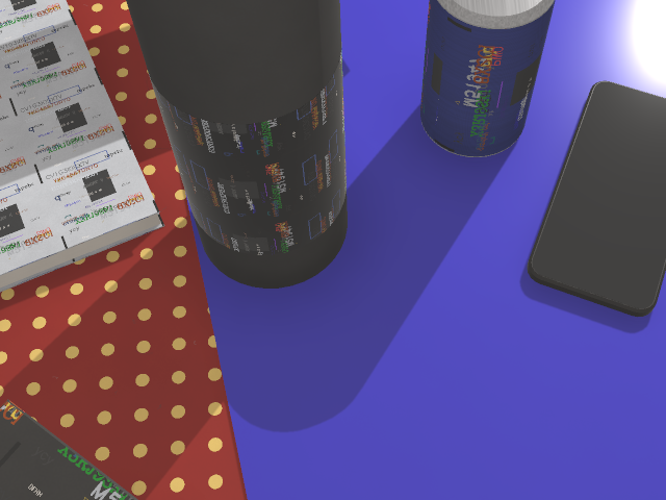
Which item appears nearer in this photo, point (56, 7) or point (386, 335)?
point (386, 335)

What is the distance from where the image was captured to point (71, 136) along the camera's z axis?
573 mm

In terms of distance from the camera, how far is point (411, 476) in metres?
0.480

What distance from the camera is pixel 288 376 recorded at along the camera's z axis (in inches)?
20.05

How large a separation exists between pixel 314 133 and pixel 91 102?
8.52 inches

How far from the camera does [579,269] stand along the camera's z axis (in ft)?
1.726

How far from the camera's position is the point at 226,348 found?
518mm

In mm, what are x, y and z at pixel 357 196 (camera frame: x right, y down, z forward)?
(15, -32, 564)

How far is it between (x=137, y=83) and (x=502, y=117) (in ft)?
0.784

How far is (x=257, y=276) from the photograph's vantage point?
1.718ft

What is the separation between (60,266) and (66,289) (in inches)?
0.60

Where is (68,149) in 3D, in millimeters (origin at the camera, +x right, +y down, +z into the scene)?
(-160, -61, 569)

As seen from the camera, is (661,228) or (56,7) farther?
(56,7)

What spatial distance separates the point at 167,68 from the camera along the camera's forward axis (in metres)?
0.382

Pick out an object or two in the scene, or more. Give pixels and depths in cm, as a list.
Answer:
- phone [619, 199]: 54.8 cm

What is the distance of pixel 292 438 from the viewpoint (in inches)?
19.38

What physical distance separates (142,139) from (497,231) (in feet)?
0.751

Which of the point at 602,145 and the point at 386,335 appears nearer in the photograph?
the point at 386,335
